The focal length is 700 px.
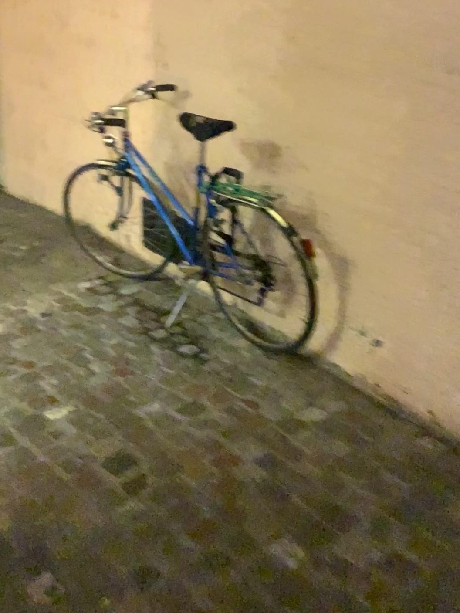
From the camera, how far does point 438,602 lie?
167 centimetres

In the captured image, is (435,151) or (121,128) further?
(121,128)

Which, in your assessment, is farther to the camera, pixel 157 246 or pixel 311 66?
pixel 157 246

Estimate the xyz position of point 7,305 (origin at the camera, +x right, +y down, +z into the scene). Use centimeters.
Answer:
(-106, -1, 333)

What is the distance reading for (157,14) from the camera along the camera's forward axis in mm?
3314

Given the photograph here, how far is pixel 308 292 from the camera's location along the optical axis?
282cm

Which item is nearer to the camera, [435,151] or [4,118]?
[435,151]

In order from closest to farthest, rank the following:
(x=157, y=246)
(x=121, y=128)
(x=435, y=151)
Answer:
(x=435, y=151), (x=121, y=128), (x=157, y=246)

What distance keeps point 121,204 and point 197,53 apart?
1009 millimetres

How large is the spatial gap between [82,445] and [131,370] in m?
0.53

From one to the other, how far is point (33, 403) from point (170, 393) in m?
0.48

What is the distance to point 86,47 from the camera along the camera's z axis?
4035mm

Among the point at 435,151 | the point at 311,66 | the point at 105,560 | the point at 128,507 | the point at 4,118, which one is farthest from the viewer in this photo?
the point at 4,118

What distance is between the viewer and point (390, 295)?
2.43 m

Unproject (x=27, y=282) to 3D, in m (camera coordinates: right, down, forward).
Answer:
(-1.05, -0.13, 3.61)

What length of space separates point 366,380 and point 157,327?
0.98 metres

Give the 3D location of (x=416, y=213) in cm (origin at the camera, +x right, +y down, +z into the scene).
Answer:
(61, -30, 225)

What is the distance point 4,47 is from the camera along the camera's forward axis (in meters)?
4.62

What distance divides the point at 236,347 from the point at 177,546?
1238 mm

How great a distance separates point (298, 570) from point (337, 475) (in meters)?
0.43

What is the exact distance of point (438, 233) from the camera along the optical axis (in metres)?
2.19

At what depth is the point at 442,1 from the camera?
1.99m

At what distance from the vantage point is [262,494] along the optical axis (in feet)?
6.65
